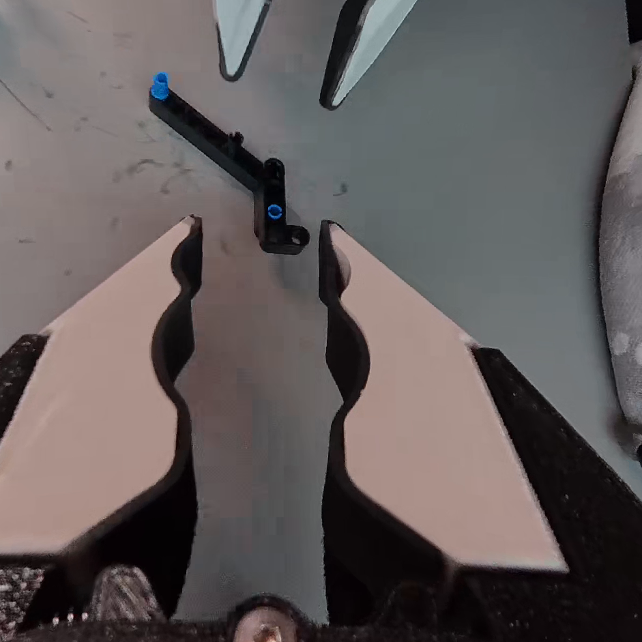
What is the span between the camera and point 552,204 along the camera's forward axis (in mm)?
238

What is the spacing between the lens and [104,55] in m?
0.185

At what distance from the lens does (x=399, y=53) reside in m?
0.231

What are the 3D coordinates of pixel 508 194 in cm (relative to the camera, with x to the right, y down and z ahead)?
(7.4, -5.3, 23.1)

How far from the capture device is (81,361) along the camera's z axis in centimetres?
8.7

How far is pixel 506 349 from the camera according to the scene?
0.212 m

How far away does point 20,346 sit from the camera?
0.089 meters

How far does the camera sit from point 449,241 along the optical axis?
21.6cm

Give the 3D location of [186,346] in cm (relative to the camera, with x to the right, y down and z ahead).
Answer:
(-2.8, 0.5, 10.9)

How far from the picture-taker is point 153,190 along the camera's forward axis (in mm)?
180

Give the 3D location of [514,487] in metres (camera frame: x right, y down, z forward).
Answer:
(0.024, 0.021, 0.076)

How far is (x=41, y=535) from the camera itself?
0.206ft
